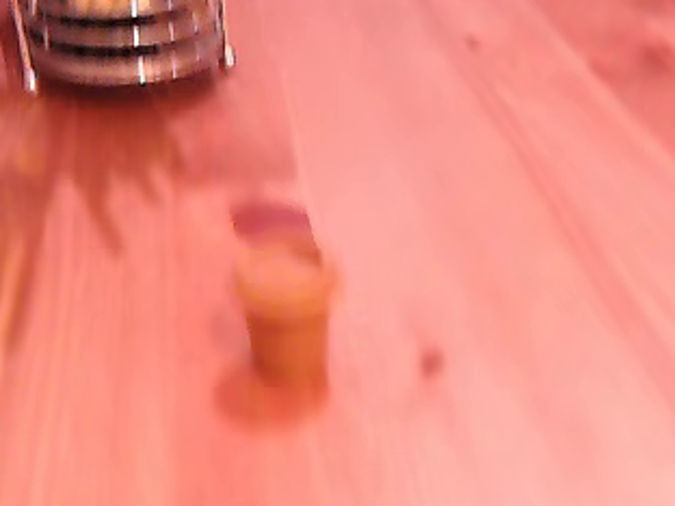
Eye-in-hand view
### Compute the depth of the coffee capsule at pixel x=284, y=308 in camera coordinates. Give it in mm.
approx. 241 millimetres

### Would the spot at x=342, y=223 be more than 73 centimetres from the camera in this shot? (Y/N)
N

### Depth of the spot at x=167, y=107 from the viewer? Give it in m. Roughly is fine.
approx. 0.41 metres

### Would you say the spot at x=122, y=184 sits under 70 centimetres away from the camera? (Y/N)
Y

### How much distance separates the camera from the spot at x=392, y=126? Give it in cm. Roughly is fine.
approx. 39 centimetres

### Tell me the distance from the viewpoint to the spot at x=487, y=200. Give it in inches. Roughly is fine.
approx. 14 inches

